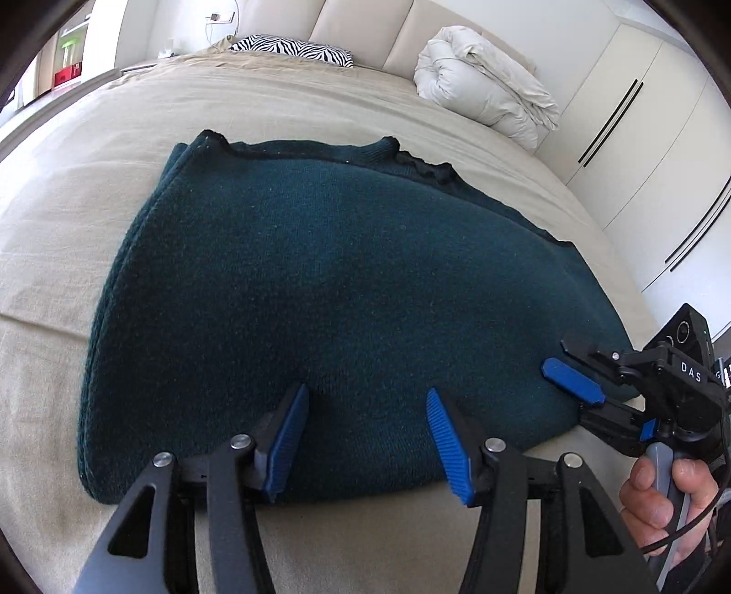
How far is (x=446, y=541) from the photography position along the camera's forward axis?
0.085 metres

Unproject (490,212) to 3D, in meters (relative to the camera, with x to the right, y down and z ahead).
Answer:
(0.126, -0.103, 0.249)

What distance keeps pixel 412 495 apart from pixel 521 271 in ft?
0.618

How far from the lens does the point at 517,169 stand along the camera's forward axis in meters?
0.589

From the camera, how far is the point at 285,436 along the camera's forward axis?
7.8 centimetres

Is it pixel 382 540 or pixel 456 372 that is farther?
pixel 456 372

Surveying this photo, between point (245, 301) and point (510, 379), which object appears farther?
point (510, 379)

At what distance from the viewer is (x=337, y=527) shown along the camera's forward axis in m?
0.081

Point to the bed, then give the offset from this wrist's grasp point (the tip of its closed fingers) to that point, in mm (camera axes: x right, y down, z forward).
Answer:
[320, 105], offset (-72, -362, 214)

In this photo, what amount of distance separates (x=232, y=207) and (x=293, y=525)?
0.159 metres

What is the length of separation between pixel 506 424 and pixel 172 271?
181mm

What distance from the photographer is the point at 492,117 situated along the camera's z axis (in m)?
0.921

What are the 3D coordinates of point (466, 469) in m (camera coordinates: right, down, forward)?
(0.027, 0.042, 0.064)

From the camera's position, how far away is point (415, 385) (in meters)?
0.121

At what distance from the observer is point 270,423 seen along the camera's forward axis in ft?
0.265

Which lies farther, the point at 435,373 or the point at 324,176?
the point at 324,176

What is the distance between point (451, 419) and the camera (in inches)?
3.44

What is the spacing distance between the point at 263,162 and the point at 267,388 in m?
0.169
